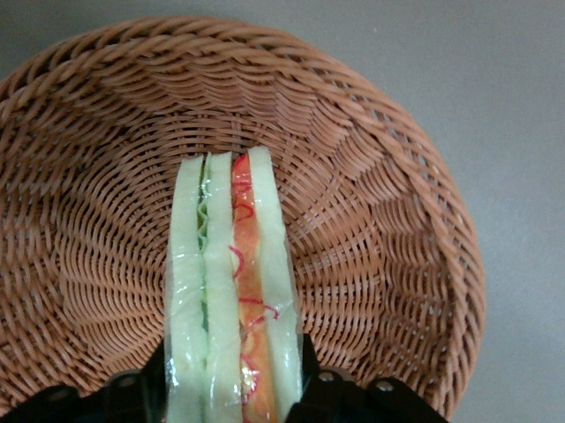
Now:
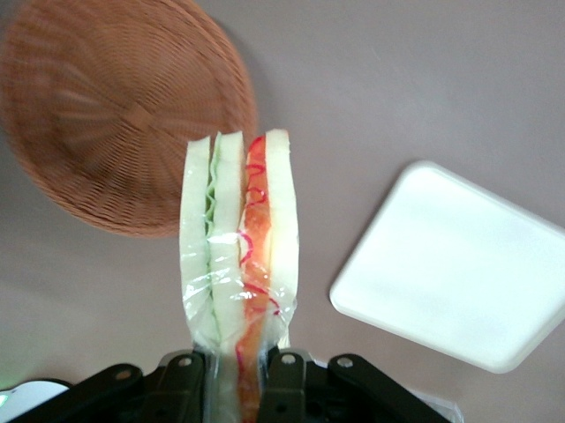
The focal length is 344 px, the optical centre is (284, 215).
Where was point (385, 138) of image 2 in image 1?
out of view
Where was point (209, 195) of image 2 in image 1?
moved
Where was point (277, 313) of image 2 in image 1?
moved
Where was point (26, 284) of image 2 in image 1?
out of view
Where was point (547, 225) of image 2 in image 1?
out of view
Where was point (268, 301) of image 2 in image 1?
moved
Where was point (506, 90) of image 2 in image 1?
out of view
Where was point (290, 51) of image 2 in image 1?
[529, 266]
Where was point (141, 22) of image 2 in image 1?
[287, 131]
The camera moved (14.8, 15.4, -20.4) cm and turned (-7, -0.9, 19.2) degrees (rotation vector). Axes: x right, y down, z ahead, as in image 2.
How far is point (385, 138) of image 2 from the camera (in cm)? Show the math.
In image 1: out of view, so can't triangulate
Estimated depth ≈ 45.6 cm
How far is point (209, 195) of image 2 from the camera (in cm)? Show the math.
In image 1: it moved, so can't triangulate
Estimated depth ≈ 14.7 cm
